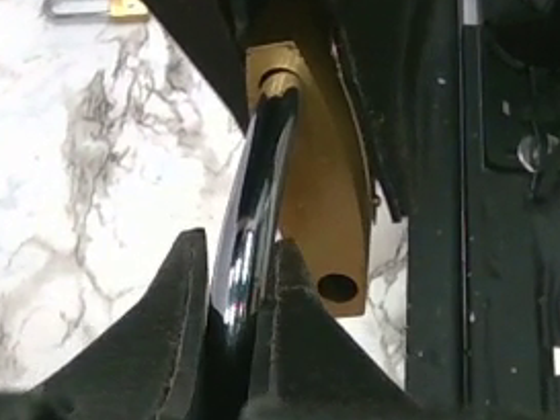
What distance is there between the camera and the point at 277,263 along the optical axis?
0.412 feet

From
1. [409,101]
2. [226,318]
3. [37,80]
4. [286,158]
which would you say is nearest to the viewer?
[226,318]

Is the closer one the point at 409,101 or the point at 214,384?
the point at 214,384

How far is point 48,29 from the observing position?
1.789 feet

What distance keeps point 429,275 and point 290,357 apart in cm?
40.6

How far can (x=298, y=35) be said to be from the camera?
0.485 ft

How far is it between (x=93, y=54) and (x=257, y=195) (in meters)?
0.441

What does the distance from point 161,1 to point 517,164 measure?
40.1 centimetres

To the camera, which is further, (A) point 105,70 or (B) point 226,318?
(A) point 105,70

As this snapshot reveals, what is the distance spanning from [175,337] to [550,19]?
1.375ft

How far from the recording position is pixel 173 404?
7.7 centimetres

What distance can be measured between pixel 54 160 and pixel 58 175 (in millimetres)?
11

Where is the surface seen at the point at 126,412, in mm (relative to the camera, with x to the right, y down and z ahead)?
(-14, 18, 74)

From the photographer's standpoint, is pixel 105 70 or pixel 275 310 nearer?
pixel 275 310

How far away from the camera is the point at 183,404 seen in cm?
7.8

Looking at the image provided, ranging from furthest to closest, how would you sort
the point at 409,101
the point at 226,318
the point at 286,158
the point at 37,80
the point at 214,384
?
the point at 37,80, the point at 409,101, the point at 286,158, the point at 226,318, the point at 214,384

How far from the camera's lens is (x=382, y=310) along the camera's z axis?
476 mm

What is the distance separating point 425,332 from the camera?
0.473m

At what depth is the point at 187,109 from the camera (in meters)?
0.524

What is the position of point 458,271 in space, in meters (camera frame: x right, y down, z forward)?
(0.107, 0.037, 0.489)

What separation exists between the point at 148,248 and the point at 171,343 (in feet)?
1.304

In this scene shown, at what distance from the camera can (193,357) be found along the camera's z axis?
92 mm

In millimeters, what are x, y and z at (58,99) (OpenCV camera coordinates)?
(-146, -73, 525)
